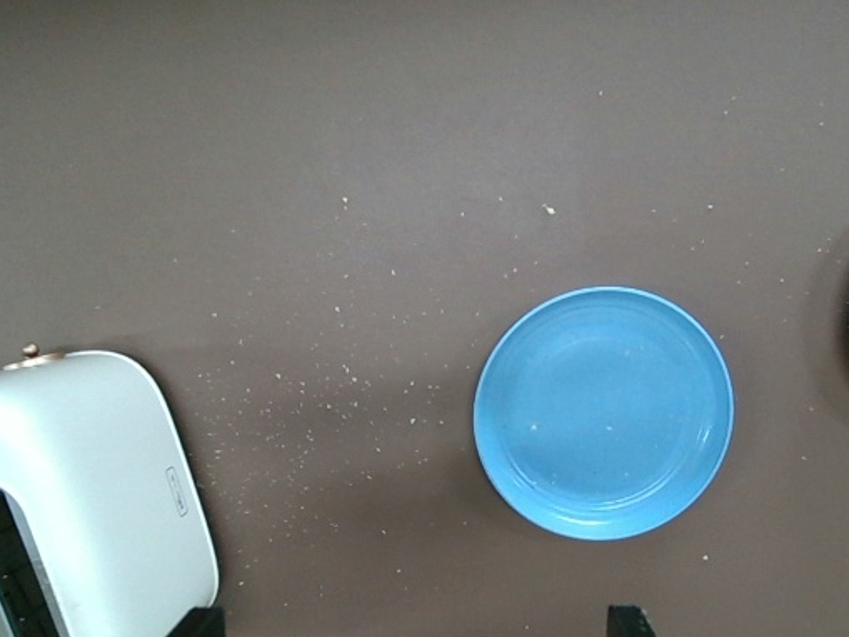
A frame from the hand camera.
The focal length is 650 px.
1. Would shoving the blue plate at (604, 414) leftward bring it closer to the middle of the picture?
yes
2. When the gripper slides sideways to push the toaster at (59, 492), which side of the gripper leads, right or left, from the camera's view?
left
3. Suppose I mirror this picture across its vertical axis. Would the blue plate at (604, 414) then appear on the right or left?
left
